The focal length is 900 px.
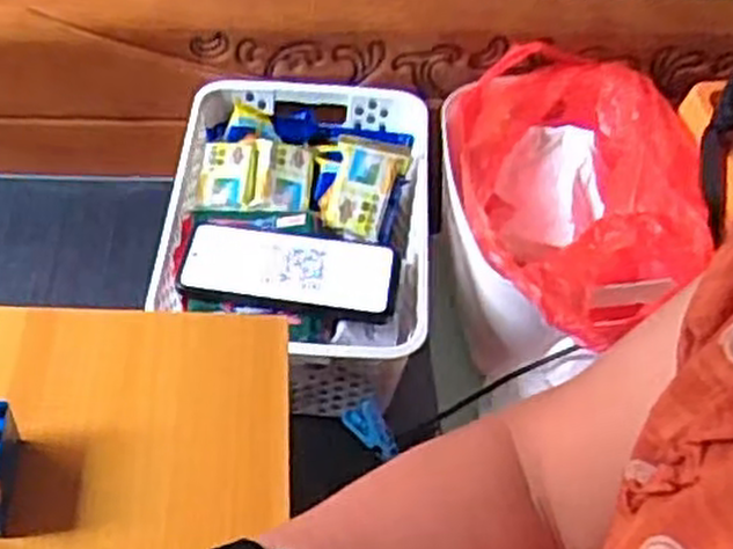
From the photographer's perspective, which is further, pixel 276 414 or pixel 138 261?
pixel 138 261

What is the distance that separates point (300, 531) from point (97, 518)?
4.72 inches

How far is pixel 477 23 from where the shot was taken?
2.865 feet

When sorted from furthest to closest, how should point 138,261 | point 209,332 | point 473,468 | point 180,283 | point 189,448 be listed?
point 138,261 → point 180,283 → point 209,332 → point 189,448 → point 473,468

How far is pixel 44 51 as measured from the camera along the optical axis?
2.684 feet

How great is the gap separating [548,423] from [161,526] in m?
0.203

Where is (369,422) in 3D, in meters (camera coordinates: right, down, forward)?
(0.001, 0.117, 0.708)

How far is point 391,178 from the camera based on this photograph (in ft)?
2.535

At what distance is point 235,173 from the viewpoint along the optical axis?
79.1 cm

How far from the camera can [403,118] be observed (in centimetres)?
87.6

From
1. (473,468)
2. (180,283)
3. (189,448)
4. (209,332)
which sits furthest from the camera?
(180,283)

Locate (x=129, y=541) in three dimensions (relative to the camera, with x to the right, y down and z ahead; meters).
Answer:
(-0.124, 0.140, 0.446)

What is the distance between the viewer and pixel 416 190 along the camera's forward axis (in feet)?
2.614

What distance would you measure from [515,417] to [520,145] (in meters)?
0.425

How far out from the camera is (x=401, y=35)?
0.869 m

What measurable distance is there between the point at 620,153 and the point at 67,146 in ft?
1.707

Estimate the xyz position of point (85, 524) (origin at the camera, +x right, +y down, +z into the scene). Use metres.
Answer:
(-0.150, 0.132, 0.450)

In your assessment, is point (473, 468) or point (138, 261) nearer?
point (473, 468)

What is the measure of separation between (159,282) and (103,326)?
0.515 feet

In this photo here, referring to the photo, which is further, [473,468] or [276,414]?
[276,414]

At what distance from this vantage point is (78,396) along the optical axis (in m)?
0.511

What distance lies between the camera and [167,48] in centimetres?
83.5

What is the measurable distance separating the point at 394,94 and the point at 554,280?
0.272m
